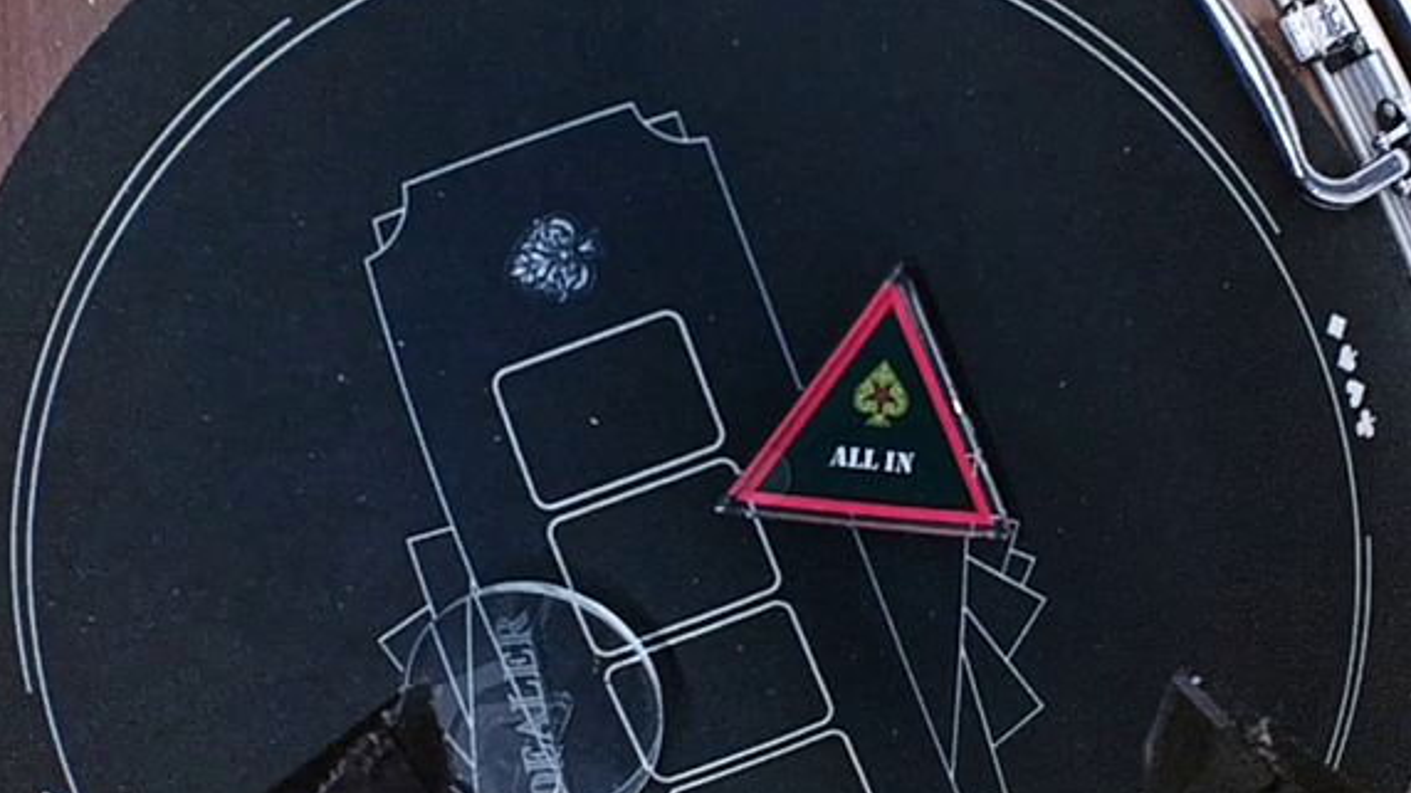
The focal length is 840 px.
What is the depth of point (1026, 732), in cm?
18.7
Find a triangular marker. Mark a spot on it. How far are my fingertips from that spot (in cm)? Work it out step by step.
Where the fingertips would meet: pixel (806, 750), depth ≈ 9.2 cm
Triangular marker: pixel (876, 445), depth ≈ 18.7 cm
Ahead = object depth − fingertip depth = 18.7 − 9.2 = 9.5 cm
Right of the fingertips ≈ 1.7 cm
Down from the fingertips ≈ -2.2 cm
Straight-line distance = √(ahead² + right² + down²) = √(9.5² + 1.7² + (-2.2)²) = 9.9 cm
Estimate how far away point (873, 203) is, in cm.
19.9
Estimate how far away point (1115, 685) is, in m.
0.192
